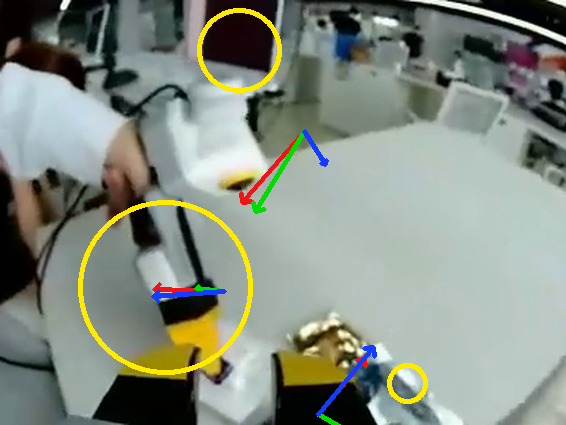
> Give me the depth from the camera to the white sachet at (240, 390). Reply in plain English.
Looking through the camera, the white sachet at (240, 390) is about 0.217 metres away.
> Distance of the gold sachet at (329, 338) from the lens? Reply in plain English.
The camera sees the gold sachet at (329, 338) at a depth of 0.277 metres.
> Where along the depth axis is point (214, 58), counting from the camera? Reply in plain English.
The camera sees point (214, 58) at a depth of 0.659 metres.
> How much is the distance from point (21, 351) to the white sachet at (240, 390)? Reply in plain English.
The straight-line distance between point (21, 351) and the white sachet at (240, 390) is 0.203 metres.
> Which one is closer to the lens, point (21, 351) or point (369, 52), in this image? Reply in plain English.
Weighing point (21, 351) against point (369, 52) for camera distance, the nearer is point (21, 351).
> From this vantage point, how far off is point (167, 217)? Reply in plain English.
The image puts point (167, 217) at a depth of 0.182 metres.
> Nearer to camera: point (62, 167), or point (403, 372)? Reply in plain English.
Point (62, 167) and point (403, 372) differ in depth, and the closer of them is point (62, 167).
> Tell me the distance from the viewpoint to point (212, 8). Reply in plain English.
From the lens, point (212, 8) is about 0.603 metres away.
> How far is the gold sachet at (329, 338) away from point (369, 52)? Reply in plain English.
The 3D distance between the gold sachet at (329, 338) and point (369, 52) comes to 2.970 metres.
